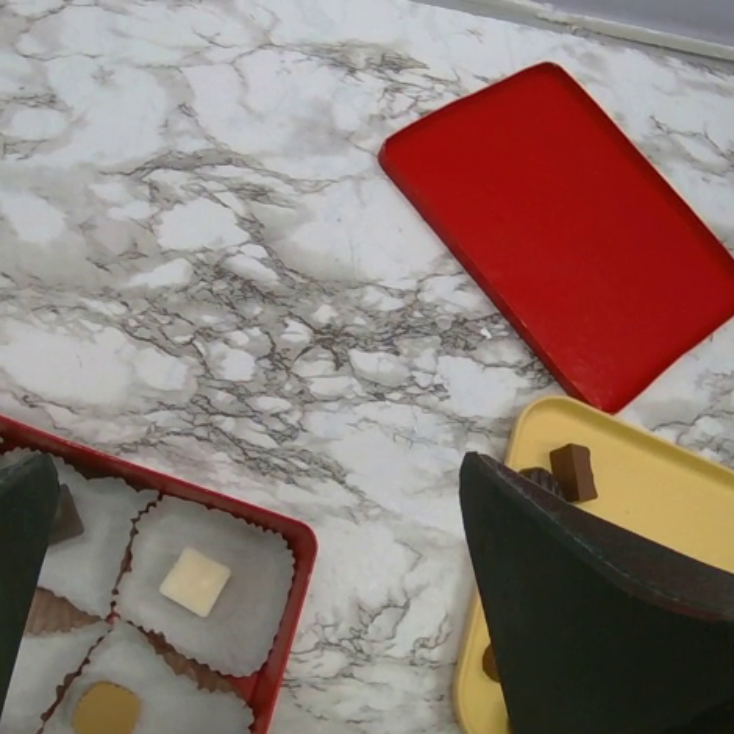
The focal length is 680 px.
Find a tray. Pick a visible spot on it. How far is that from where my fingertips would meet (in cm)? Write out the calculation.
Where the fingertips would meet: pixel (255, 469), depth ≈ 14.9 cm
Tray: pixel (573, 235), depth ≈ 50.0 cm
Ahead = object depth - fingertip depth = 50.0 - 14.9 = 35.1 cm
Right of the fingertips ≈ 21.9 cm
Down from the fingertips ≈ -12.9 cm
Straight-line distance = sqrt(ahead^2 + right^2 + down^2) = sqrt(35.1^2 + 21.9^2 + (-12.9)^2) = 43.3 cm
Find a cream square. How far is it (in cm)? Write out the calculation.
Pixel: (197, 577)
Opposite edges: (172, 568), (219, 595)
Size in the image = sqrt((219 - 172)^2 + (595 - 568)^2) = 54 px
Physical size ≈ 2.7 cm
Distance = focal length * physical size / size in the image = 680 * 2.7 / 54 = 34.0 cm
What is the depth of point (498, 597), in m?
0.122
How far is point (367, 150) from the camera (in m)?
0.490
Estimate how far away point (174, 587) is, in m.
0.335
